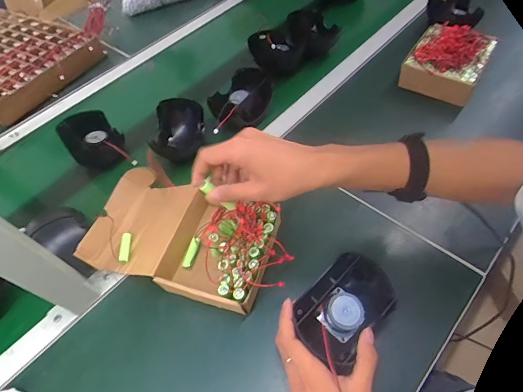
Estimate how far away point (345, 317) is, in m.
0.39
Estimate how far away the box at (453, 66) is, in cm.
69.2
